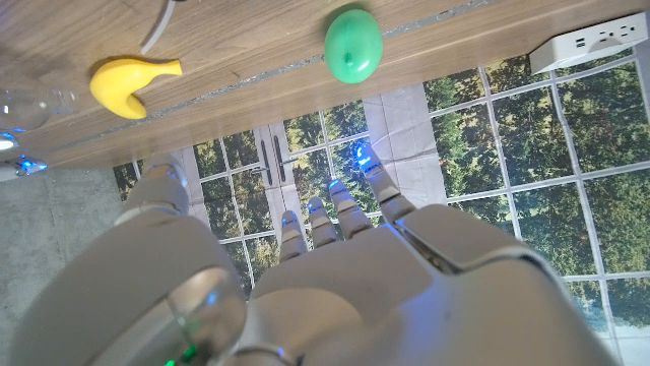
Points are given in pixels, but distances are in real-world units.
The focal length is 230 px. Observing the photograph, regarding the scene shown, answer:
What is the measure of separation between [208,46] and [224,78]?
0.270ft

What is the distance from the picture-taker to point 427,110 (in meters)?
0.552

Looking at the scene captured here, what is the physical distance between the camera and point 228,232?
734mm

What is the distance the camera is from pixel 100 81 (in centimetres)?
26.7

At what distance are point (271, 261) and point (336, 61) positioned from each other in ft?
1.892

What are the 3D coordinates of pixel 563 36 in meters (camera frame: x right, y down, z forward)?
(0.454, -0.261, 0.426)

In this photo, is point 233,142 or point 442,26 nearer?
point 442,26

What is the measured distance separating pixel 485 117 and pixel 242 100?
1.773 feet

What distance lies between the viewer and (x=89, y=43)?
9.50 inches

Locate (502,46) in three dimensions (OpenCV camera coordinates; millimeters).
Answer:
(352, -252, 439)

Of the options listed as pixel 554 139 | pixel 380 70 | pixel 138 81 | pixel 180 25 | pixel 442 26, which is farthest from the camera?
pixel 554 139

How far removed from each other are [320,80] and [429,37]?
19.0 centimetres

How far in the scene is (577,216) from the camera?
478 millimetres

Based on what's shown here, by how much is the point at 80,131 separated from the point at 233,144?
32.4 centimetres

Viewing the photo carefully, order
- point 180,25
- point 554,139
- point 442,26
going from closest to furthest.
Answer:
1. point 180,25
2. point 442,26
3. point 554,139

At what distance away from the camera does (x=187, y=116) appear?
487mm

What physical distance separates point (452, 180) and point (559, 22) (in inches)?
11.88

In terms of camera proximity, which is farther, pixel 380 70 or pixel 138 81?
pixel 380 70

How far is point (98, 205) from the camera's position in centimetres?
79.3

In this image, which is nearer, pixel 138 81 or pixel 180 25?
pixel 180 25

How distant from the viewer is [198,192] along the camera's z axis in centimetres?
75.3

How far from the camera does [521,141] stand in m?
0.503

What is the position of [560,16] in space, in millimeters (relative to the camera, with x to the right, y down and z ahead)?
(389, -255, 369)
